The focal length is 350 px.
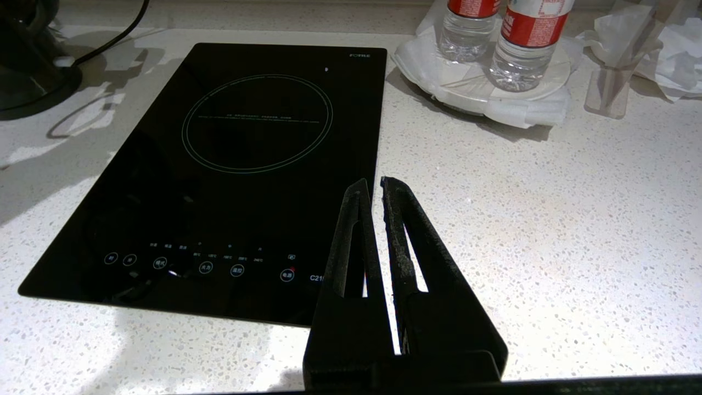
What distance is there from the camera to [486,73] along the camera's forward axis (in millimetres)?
445

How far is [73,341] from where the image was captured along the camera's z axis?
29.0cm

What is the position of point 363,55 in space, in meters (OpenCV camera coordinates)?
(0.018, -0.210, 0.526)

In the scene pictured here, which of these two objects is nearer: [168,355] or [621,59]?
[168,355]

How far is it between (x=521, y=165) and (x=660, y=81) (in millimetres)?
230

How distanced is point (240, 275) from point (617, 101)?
498 millimetres

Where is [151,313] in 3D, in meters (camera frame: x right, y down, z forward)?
(-0.170, 0.099, 0.301)

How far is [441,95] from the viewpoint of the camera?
1.386 feet

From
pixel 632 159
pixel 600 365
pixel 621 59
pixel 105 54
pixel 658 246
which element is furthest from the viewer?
pixel 105 54

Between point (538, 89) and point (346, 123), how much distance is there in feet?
0.767

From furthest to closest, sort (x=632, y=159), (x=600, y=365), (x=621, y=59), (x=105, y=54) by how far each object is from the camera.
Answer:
(x=105, y=54), (x=621, y=59), (x=632, y=159), (x=600, y=365)

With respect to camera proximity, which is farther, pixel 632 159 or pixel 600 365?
pixel 632 159

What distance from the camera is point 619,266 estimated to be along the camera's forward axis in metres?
0.315

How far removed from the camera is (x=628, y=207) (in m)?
0.354

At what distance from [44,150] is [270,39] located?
0.341m

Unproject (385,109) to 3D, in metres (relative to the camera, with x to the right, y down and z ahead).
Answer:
(0.043, -0.113, 0.456)

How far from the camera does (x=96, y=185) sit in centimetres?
38.8

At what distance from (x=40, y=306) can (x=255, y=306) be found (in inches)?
7.56

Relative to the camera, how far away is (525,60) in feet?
1.288

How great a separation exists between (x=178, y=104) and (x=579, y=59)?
22.13 inches

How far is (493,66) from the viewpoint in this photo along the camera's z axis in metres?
0.432

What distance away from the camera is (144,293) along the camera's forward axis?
30.9 centimetres
